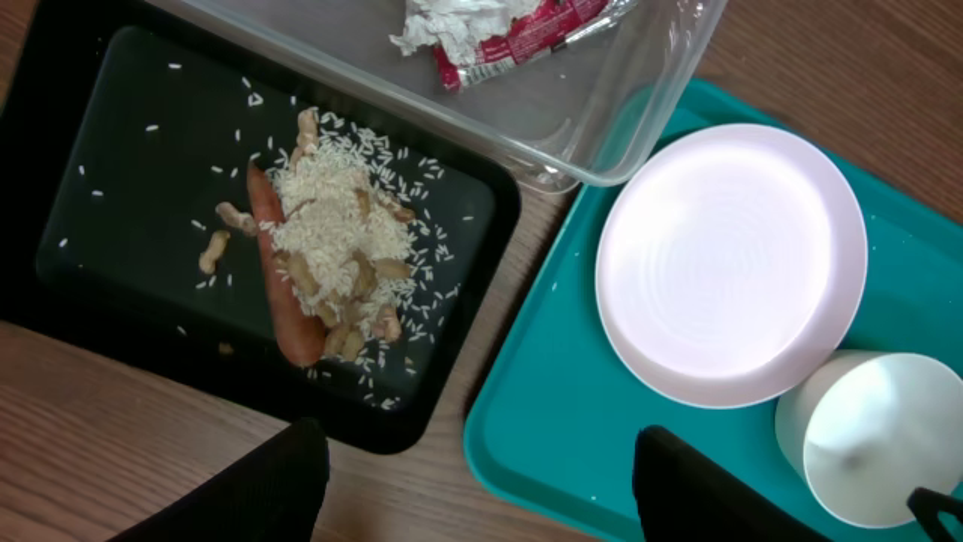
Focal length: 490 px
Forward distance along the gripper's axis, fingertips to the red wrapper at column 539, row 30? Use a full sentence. In the gripper's forward direction, the gap from the tips to the red wrapper at column 539, row 30 measures 0.240 metres.
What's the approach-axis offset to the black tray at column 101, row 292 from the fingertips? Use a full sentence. Only counting the approach direction, the black tray at column 101, row 292 is forward of the fingertip plane by 0.194 metres.
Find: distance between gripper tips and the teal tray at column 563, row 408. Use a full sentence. From the fingertips, the distance to the teal tray at column 563, row 408 comes to 0.260 metres.
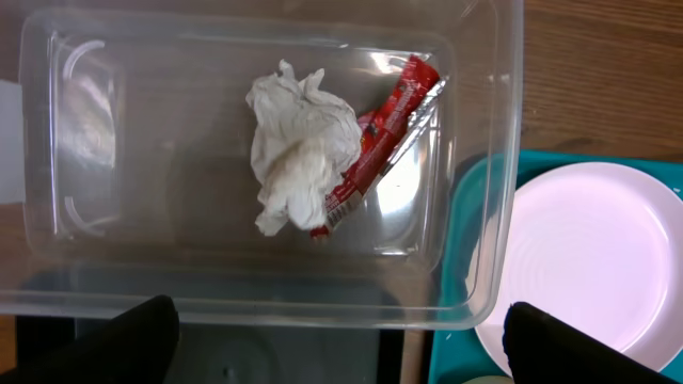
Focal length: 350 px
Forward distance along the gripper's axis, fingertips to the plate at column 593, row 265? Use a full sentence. In the gripper's forward direction, the gap from the tips to the plate at column 593, row 265 measures 0.157 metres.
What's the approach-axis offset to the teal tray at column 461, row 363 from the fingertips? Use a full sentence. Only counting the approach direction, the teal tray at column 461, row 363 is forward of the fingertip plane by 0.126 metres.
